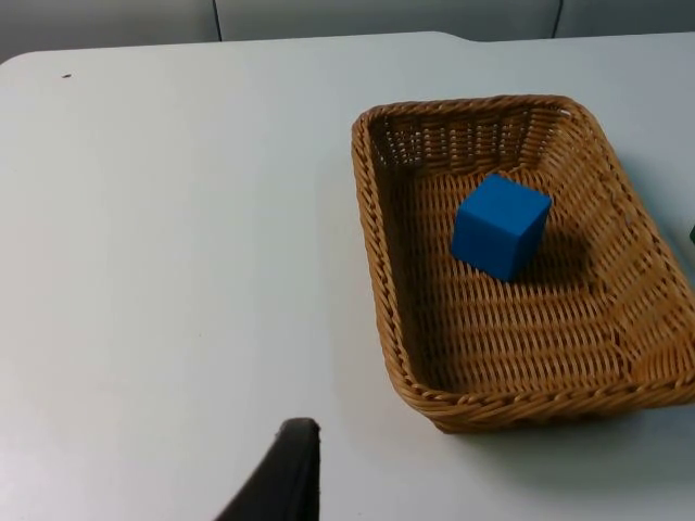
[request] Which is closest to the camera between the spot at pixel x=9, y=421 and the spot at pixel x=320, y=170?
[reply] The spot at pixel x=9, y=421
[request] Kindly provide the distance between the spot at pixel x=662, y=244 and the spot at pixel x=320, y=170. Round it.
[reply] 29 cm
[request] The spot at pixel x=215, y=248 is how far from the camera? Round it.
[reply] 54 cm
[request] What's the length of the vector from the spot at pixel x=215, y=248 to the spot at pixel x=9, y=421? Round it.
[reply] 19 cm
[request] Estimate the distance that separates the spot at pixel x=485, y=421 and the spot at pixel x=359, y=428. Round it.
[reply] 9 cm
